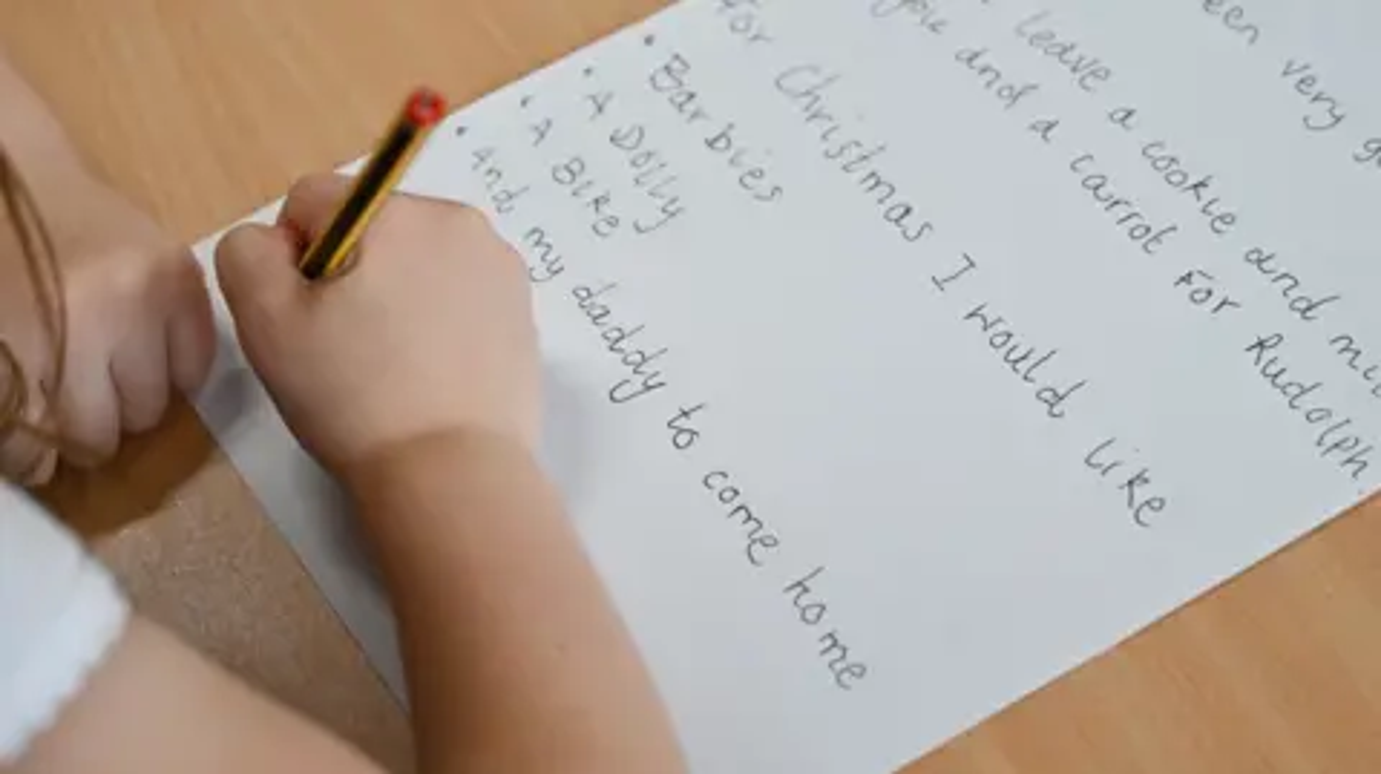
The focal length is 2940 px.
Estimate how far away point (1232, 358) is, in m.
0.687
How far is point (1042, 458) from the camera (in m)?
0.675
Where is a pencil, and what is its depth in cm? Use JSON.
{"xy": [372, 185], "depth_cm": 63.8}
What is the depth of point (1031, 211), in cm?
71.7
